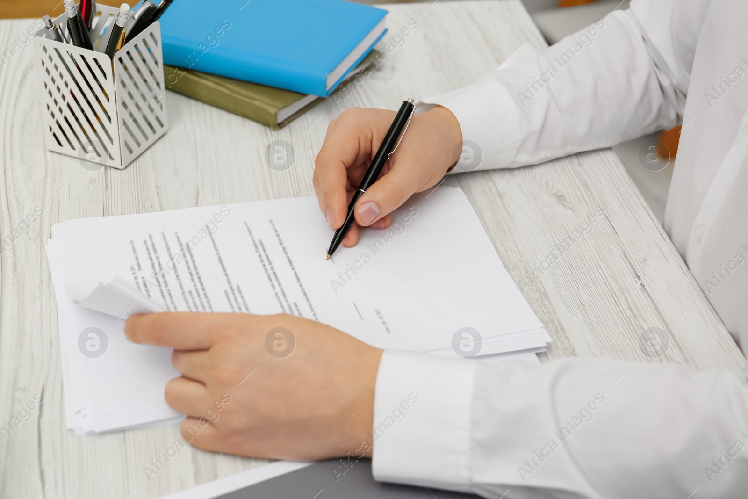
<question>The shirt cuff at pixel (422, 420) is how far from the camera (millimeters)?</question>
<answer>483 mm</answer>
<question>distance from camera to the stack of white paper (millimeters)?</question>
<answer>551 mm</answer>
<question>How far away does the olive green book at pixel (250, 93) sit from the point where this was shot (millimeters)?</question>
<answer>670 mm</answer>
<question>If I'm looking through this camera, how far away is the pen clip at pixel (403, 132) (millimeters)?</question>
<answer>618 mm</answer>
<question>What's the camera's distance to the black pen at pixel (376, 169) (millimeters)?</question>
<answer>600 mm</answer>
